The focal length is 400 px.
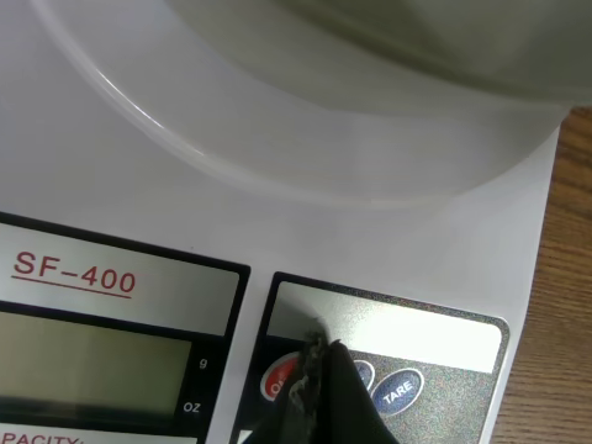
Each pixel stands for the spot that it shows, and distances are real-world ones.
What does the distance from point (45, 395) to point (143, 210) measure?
4.4 cm

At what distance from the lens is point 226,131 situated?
79 mm

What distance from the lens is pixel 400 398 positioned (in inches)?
4.05

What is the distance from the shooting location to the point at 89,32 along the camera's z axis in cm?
7.6

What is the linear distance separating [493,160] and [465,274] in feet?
0.101

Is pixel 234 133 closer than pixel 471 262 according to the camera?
Yes

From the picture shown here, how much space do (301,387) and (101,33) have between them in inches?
2.88

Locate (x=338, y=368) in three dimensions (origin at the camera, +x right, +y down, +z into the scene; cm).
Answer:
(0.8, 2.8, 7.7)

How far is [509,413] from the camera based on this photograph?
5.12 inches

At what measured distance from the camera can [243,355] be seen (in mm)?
95

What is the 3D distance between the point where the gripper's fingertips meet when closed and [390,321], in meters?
0.019

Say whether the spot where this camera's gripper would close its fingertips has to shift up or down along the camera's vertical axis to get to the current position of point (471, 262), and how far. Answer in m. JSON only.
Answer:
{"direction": "up", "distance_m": 0.023}

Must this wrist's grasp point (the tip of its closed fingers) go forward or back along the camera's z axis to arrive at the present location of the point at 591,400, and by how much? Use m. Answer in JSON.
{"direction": "forward", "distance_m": 0.043}

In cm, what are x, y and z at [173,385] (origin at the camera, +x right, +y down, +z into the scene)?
(-2.7, 3.7, 9.3)

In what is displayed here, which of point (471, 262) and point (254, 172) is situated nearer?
point (254, 172)

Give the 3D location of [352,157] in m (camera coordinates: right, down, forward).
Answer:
(0.012, -0.013, 0.083)

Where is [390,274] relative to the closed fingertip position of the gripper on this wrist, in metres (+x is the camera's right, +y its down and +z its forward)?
(0.016, -0.021, 0.005)

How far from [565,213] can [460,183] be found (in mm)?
73

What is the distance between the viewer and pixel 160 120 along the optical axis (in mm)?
78

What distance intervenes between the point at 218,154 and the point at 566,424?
152 mm

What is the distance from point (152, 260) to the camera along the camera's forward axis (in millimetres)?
89

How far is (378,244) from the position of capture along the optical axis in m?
0.099

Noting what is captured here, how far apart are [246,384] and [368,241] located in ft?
0.147

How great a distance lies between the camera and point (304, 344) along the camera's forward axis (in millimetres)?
97
